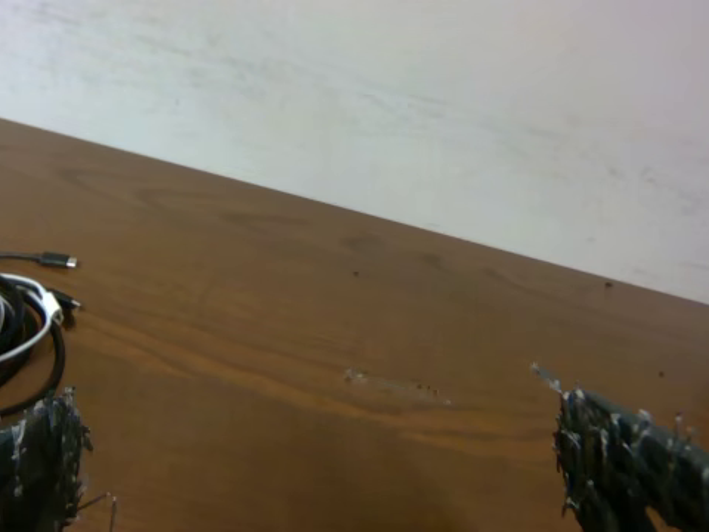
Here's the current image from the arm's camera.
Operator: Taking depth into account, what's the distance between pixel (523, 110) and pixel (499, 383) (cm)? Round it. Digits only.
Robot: 32
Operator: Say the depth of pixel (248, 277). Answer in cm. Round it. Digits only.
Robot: 43
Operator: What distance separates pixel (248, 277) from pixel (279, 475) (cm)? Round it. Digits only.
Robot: 20
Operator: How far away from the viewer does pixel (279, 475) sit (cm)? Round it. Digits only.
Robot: 27
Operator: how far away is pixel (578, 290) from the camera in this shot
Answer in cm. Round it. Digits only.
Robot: 59
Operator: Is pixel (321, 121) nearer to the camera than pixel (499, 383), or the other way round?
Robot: pixel (499, 383)
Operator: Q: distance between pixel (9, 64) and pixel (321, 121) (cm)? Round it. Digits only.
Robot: 40
